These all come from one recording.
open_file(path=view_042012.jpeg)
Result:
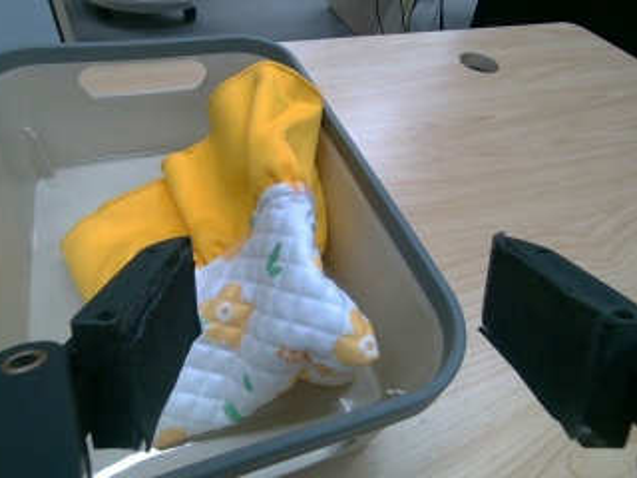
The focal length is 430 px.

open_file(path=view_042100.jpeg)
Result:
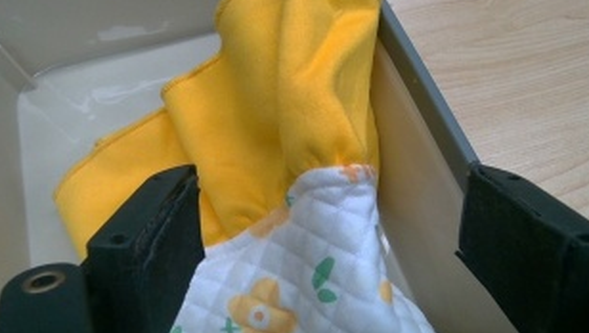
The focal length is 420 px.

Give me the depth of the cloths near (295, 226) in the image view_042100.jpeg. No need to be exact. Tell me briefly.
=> Approximately 14 cm.
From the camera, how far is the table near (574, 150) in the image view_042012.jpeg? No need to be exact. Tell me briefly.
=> That's 43 cm.
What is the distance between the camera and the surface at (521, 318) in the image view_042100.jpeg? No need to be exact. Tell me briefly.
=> Roughly 8 cm.
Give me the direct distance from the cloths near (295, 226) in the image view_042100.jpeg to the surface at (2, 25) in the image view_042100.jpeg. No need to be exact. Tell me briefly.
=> Roughly 19 cm.
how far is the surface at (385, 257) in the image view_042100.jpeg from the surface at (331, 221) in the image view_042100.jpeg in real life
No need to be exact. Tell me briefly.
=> Close to 10 cm.
